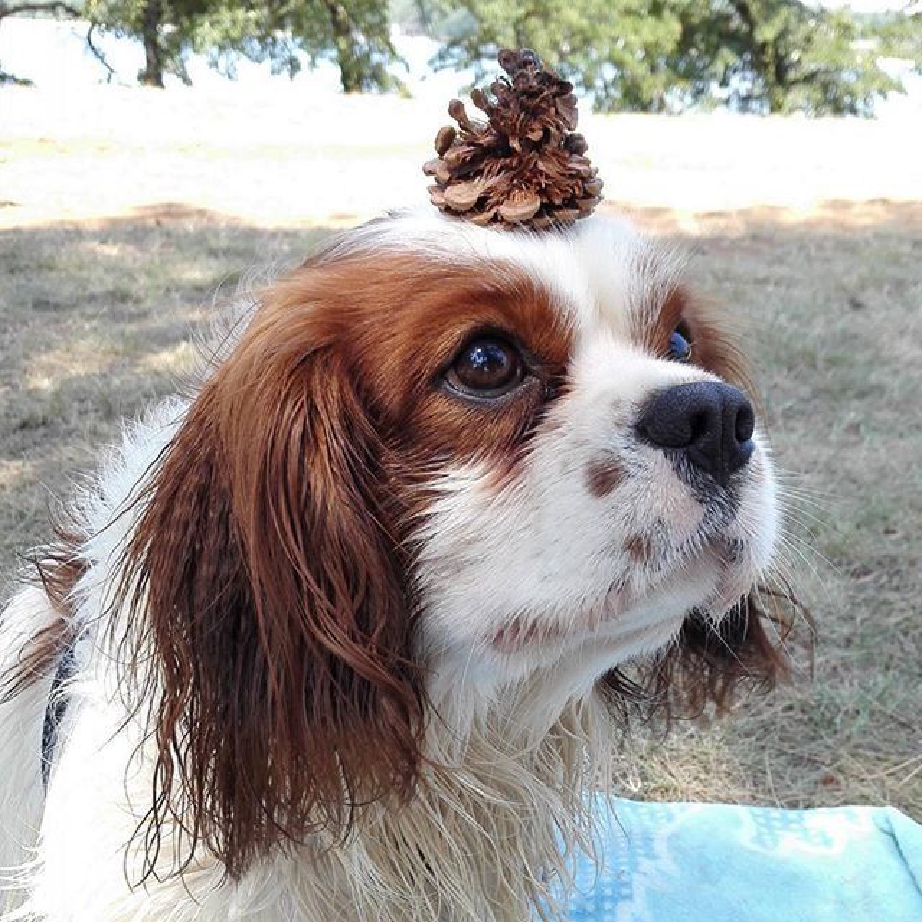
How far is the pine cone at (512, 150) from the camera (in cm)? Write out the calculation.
Opposite edges: (512, 48), (512, 228)
Physical span ≈ 4.8 cm
Span in the image = 228 - 48 = 180 px
Focal length ≈ 1200 px
Depth = focal length * physical span / span in the image = 1200 * 4.8 / 180 = 32.0 cm
